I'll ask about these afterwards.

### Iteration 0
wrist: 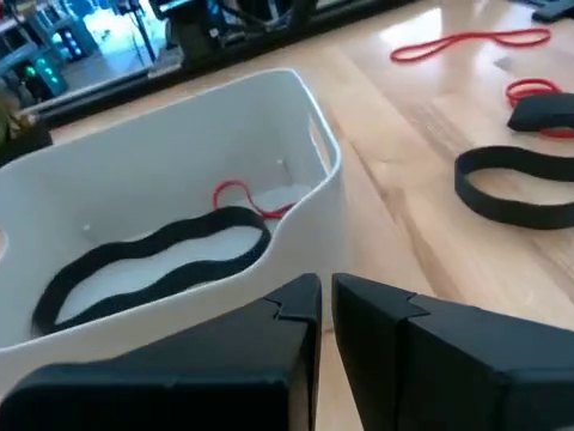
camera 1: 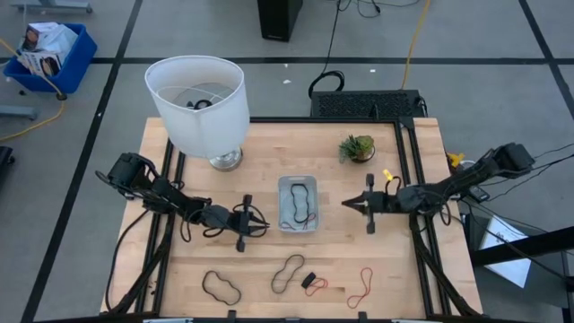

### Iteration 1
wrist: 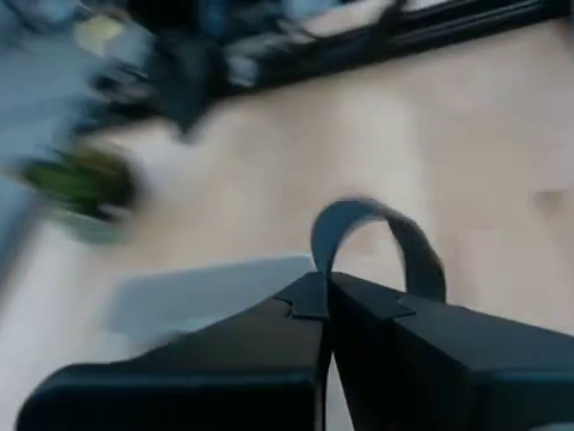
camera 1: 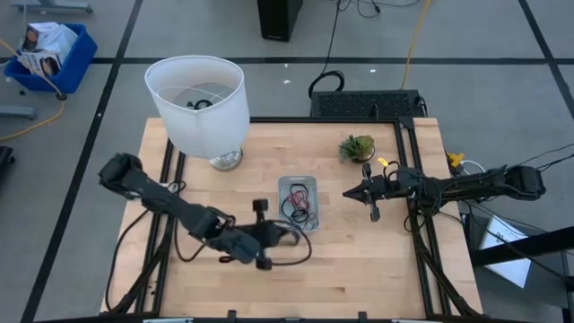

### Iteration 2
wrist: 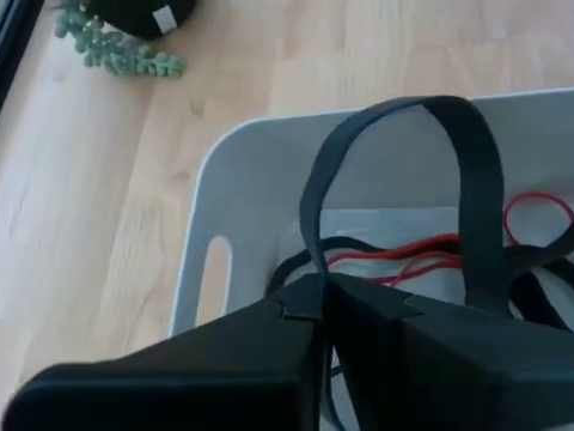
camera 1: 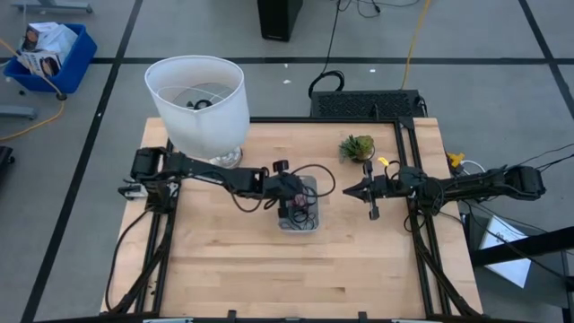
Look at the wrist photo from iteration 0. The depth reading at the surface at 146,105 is 51.7 centimeters.
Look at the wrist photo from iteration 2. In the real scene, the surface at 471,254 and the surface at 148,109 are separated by 23.3 centimeters, point to point.
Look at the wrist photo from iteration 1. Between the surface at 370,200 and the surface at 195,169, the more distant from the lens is the surface at 195,169.
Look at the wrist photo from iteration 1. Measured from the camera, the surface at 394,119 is 44.0 centimeters away.
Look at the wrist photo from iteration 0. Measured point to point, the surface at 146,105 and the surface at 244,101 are 33.1 centimeters apart.
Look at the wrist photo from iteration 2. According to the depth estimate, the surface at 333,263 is 19.3 centimeters from the camera.
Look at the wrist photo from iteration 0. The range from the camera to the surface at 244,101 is 23.8 centimeters.
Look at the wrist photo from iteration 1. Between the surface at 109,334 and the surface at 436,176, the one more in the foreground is the surface at 109,334.
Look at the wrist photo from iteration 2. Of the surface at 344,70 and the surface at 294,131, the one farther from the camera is the surface at 344,70.
